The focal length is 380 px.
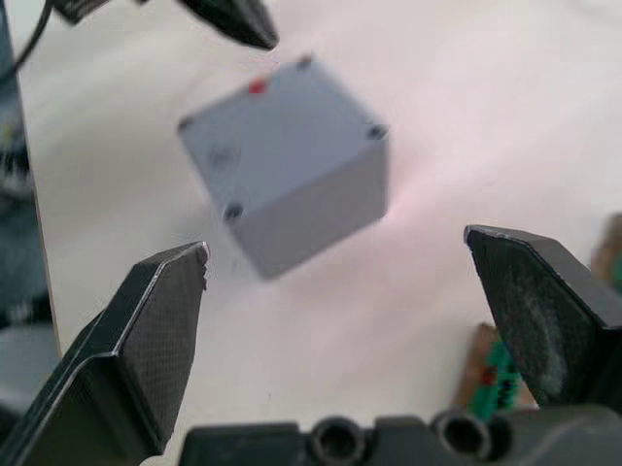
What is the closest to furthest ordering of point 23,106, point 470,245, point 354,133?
point 470,245 → point 354,133 → point 23,106

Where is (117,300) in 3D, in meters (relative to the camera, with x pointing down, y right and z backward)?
(0.013, -0.036, -0.070)

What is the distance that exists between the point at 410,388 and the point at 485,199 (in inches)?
3.84

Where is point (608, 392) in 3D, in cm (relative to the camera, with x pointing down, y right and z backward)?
(2.7, 4.8, -6.1)

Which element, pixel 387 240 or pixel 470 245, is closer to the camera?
pixel 470 245

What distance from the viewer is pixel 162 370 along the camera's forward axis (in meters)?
0.07

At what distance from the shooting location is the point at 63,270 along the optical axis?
20.7cm

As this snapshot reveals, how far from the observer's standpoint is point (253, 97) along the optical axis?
6.60 inches

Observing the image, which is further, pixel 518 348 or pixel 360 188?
pixel 360 188

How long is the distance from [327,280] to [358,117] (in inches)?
2.90

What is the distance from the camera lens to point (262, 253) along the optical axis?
6.46 inches

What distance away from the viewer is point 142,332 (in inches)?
2.61

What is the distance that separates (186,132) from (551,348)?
0.497ft

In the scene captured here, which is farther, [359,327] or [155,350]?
[359,327]

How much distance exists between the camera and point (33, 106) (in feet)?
0.95

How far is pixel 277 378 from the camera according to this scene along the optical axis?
15.6 centimetres

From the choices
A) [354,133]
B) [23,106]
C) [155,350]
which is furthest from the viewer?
[23,106]

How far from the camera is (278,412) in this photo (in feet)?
0.49

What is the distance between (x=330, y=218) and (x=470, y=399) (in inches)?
3.52

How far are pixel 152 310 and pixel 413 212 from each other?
0.475 feet

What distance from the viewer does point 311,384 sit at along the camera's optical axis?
0.15m

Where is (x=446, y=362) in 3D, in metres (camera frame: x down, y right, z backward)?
(0.052, 0.053, -0.149)

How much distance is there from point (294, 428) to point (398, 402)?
0.353ft
